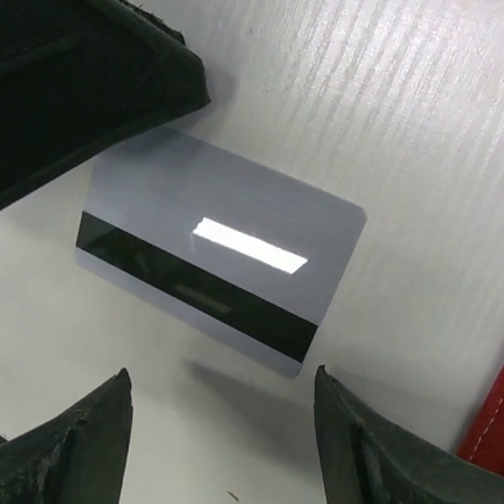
The thin silvery grey credit card at (215,259) measures 52 mm across.
The image puts the thin silvery grey credit card at (215,259) at a depth of 156 mm.
